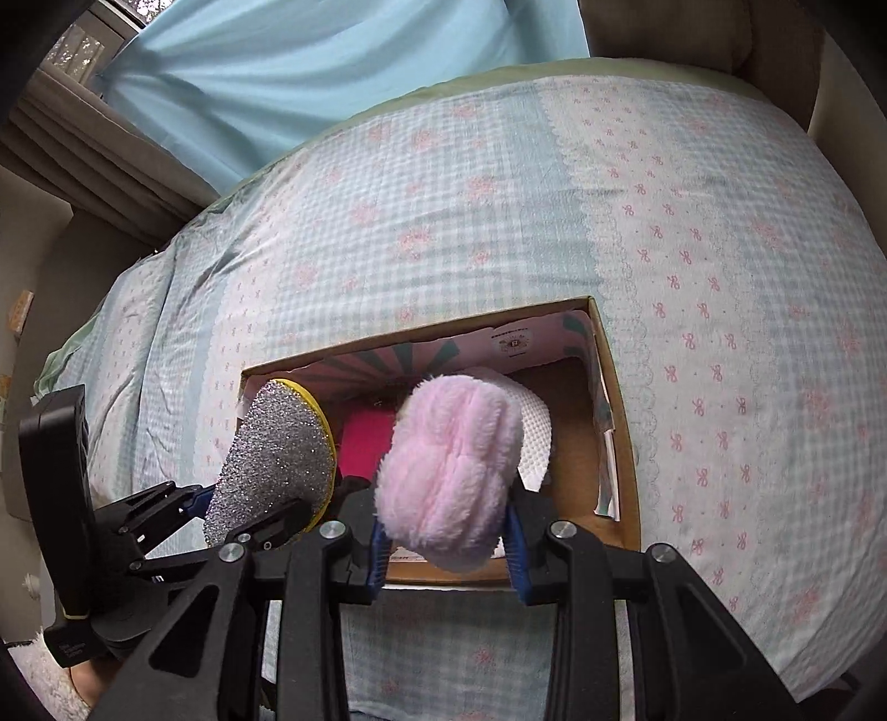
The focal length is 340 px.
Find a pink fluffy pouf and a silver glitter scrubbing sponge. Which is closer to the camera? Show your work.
Pink fluffy pouf: pixel (448, 469), depth ≈ 9.0 cm
Silver glitter scrubbing sponge: pixel (281, 456), depth ≈ 16.1 cm
Depths: 9.0 < 16.1
Closer to the camera: pink fluffy pouf
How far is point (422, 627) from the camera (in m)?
0.261
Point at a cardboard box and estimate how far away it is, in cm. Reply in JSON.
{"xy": [571, 374], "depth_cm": 27.9}
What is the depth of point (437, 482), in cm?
8.8
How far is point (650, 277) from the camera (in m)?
0.276
